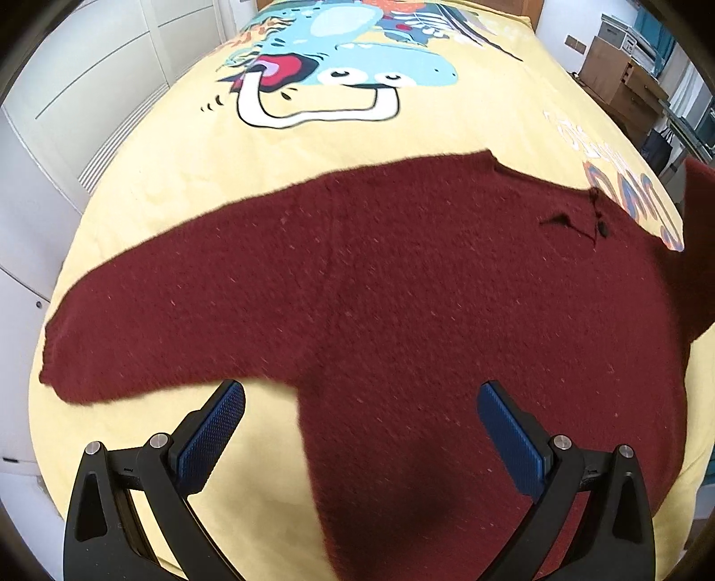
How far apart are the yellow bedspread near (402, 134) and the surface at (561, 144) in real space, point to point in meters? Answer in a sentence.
Measured in 3D, the distance from the yellow bedspread near (402, 134) to the surface at (561, 144) is 0.301 m.
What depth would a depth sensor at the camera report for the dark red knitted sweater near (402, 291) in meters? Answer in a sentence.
Looking through the camera, the dark red knitted sweater near (402, 291) is about 0.197 m away.
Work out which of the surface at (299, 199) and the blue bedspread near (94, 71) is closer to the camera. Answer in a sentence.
I don't see the blue bedspread anywhere in the frame.
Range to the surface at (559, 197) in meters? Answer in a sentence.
The distance from the camera to the surface at (559, 197) is 0.245 m.
